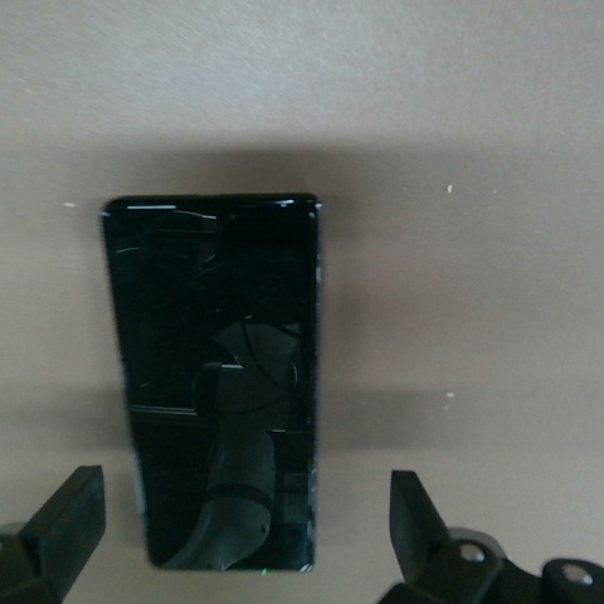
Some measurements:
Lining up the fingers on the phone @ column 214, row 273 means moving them 1 centimeter to the left and 7 centimeters up.
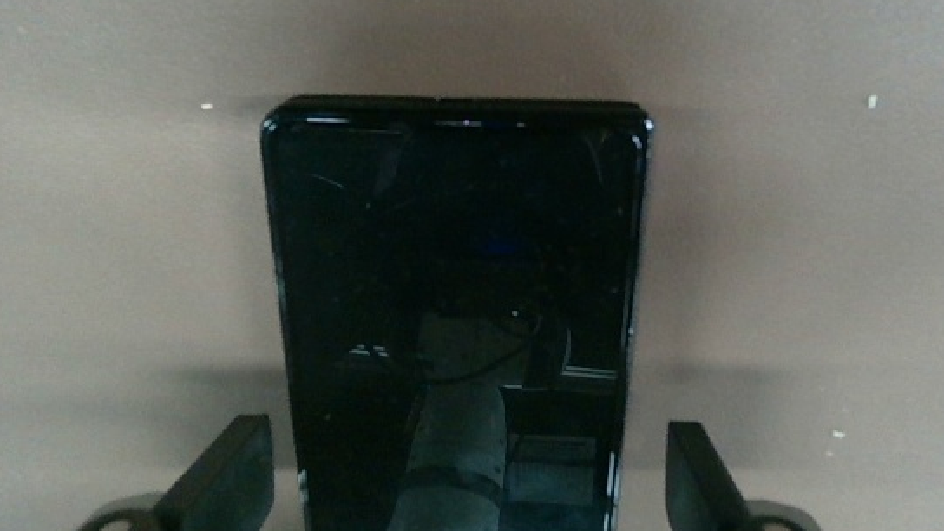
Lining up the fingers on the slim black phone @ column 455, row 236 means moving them 0 centimeters to the left and 6 centimeters up.
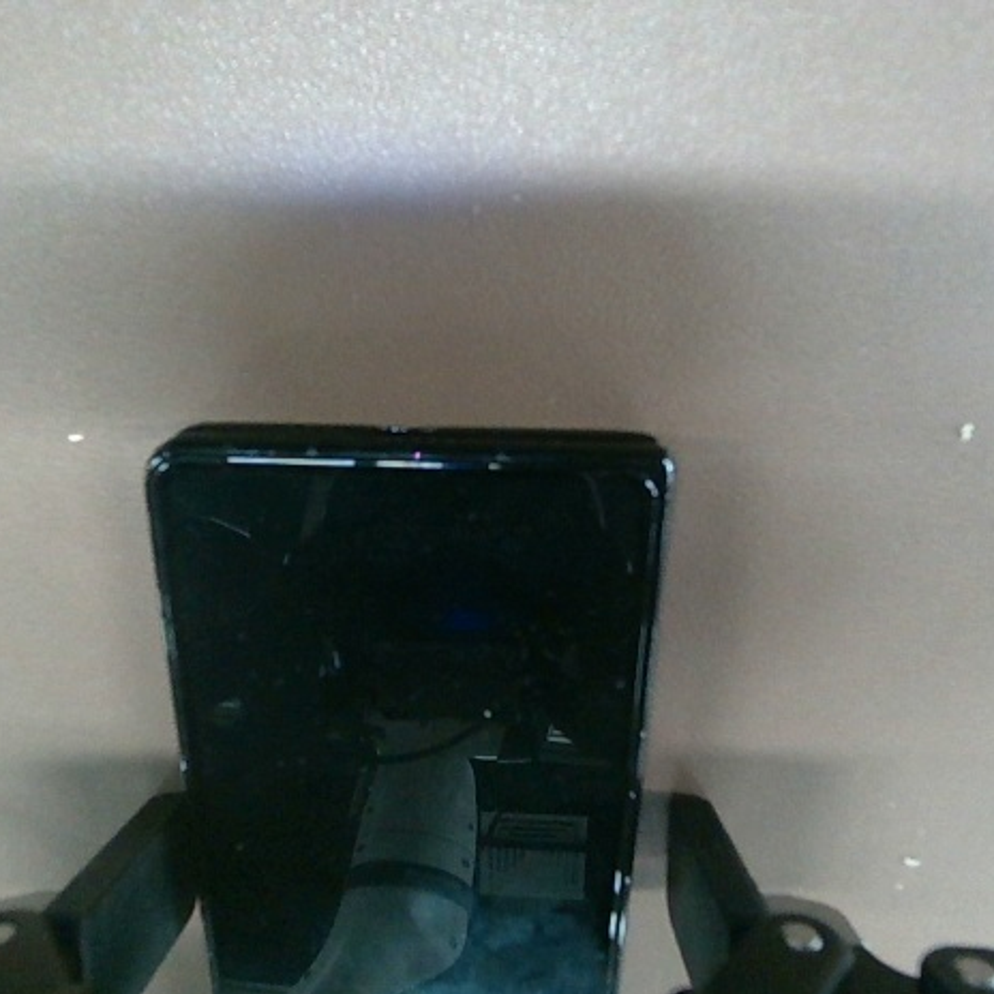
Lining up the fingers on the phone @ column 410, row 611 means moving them 0 centimeters to the left and 5 centimeters up.
